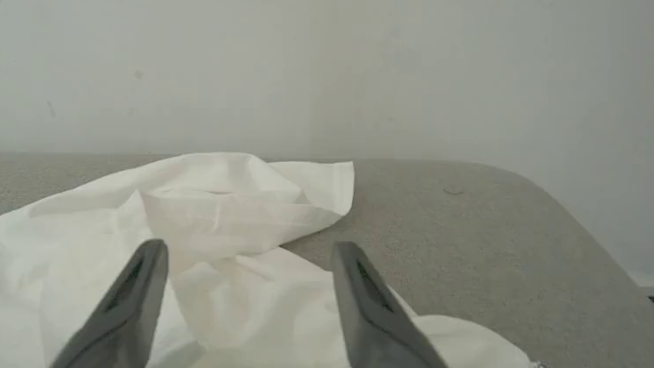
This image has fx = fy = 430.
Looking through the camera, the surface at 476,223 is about 0.380 m away.
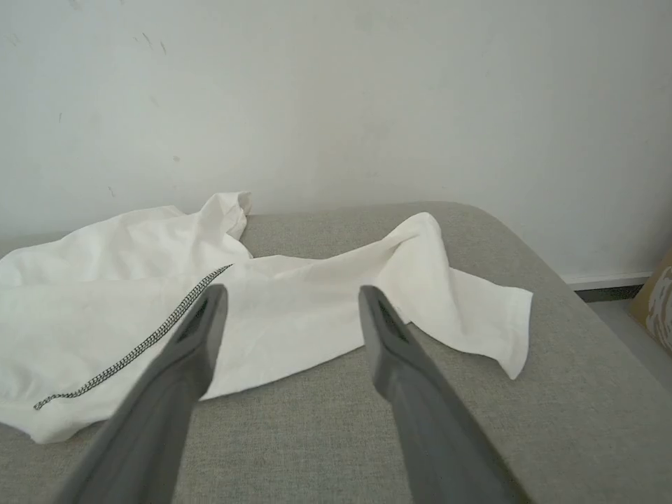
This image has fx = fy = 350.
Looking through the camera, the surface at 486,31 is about 0.465 m away.
